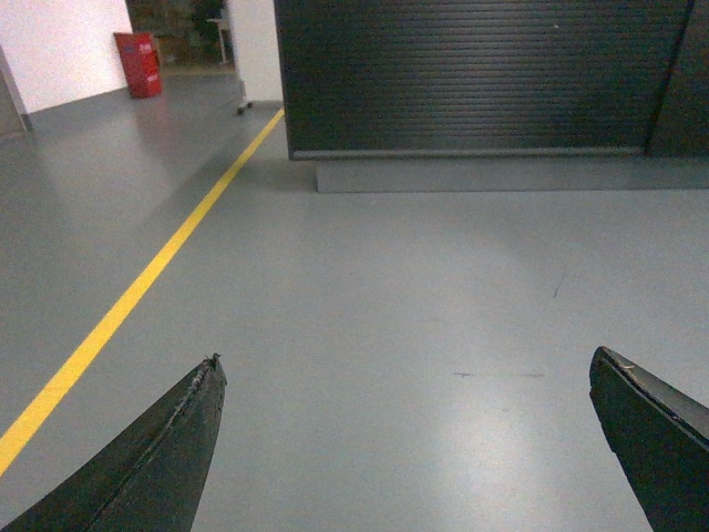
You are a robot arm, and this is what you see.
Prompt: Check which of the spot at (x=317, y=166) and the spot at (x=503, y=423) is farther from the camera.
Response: spot at (x=317, y=166)

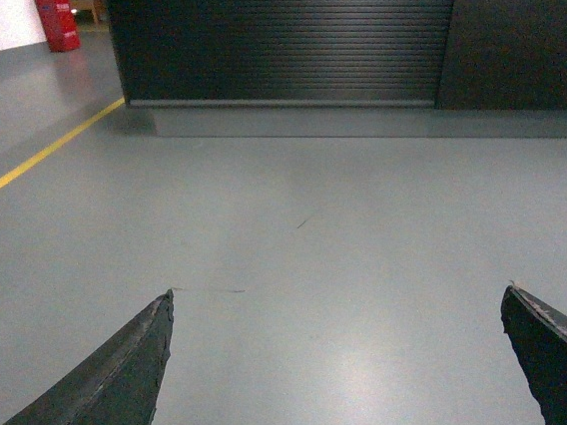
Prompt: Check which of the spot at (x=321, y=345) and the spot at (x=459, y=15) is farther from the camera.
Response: spot at (x=459, y=15)

